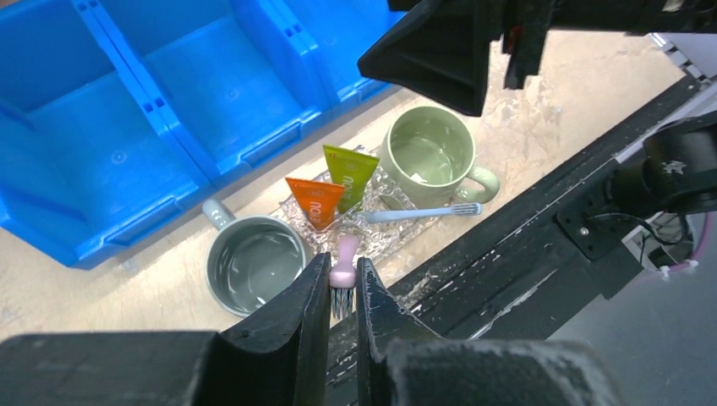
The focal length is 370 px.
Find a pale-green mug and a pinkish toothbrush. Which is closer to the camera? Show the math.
Pale-green mug: at (429, 143), depth ≈ 44.8 cm
Pinkish toothbrush: at (342, 275), depth ≈ 12.3 cm
Comparison: 12.3 < 44.8
Closer to the camera: pinkish toothbrush
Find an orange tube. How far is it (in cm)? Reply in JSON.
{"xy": [317, 194], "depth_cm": 29.9}
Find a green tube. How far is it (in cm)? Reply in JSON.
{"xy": [352, 165], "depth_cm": 30.2}
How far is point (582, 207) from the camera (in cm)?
44.6
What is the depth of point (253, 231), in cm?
37.1
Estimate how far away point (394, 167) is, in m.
0.356
